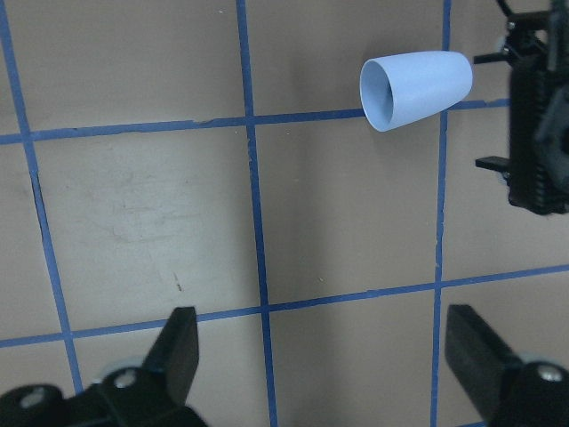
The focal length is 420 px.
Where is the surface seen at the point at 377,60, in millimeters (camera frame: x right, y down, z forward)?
(91, -162, 445)

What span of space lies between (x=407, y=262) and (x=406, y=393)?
207 mm

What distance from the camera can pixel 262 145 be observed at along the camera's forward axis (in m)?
0.494

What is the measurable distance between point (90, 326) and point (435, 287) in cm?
45.5

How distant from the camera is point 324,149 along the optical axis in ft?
1.667

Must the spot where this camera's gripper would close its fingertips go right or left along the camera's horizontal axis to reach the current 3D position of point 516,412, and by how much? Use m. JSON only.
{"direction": "right", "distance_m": 0.032}

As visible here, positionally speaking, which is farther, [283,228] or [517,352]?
[517,352]

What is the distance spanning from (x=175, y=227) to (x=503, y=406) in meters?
0.458

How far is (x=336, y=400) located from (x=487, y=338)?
1.756 ft

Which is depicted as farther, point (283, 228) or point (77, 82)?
point (283, 228)

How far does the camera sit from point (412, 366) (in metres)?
0.605

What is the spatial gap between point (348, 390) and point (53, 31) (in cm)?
57.7

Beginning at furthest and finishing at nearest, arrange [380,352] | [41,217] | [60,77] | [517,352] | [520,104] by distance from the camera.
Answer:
[517,352] > [380,352] > [41,217] > [60,77] > [520,104]

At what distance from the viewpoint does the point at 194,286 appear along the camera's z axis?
20.54 inches

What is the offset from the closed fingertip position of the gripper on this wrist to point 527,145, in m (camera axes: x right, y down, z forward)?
(0.146, -0.083, 0.117)

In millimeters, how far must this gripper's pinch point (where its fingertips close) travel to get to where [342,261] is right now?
393

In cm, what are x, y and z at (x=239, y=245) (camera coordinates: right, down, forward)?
(-6.5, 4.2, 51.9)

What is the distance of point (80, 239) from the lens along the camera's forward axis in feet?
1.592

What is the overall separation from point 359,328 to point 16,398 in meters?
0.522

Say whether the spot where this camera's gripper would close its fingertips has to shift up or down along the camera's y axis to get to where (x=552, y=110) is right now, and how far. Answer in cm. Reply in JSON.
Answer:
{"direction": "up", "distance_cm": 10.4}

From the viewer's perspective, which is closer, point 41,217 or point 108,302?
point 41,217

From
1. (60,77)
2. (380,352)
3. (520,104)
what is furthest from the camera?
(380,352)

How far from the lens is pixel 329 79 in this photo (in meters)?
0.489

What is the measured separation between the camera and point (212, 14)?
0.451 meters

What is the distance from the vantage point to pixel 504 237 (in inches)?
22.79

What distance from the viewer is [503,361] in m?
0.108

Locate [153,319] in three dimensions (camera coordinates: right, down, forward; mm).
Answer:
(-174, 135, 523)
